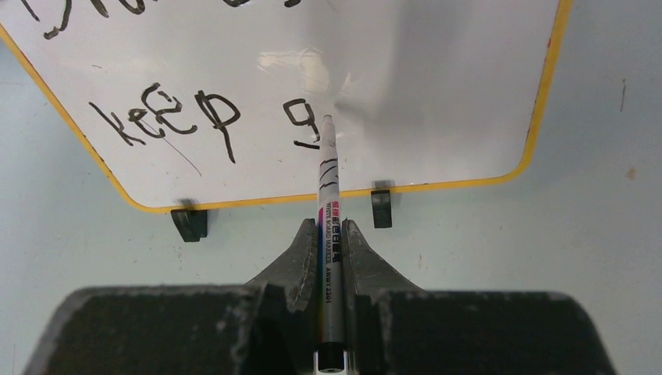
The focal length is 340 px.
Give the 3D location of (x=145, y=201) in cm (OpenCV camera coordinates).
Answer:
(-14.6, 1.0, 25.8)

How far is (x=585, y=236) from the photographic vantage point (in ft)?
0.769

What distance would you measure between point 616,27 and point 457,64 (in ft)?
0.568

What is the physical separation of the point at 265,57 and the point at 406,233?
15.8 centimetres

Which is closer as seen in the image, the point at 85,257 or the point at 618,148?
the point at 618,148

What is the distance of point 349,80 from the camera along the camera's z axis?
0.186m

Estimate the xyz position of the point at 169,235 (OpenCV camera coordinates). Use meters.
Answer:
(-0.142, 0.040, 0.288)

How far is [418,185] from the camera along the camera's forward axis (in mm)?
233

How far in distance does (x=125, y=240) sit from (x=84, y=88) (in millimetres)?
147

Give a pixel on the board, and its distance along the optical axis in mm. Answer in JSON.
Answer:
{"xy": [437, 70], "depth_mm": 180}

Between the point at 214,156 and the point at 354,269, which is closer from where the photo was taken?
the point at 354,269

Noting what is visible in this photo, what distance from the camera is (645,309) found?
0.222m

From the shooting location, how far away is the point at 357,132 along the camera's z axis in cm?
20.8

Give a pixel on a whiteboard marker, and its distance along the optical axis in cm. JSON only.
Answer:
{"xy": [329, 219], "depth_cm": 12.4}

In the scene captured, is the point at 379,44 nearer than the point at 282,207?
Yes

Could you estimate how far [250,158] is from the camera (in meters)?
0.227

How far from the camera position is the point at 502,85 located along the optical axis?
0.602ft

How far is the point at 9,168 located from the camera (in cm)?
32.5

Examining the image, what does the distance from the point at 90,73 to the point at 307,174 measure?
0.463 ft
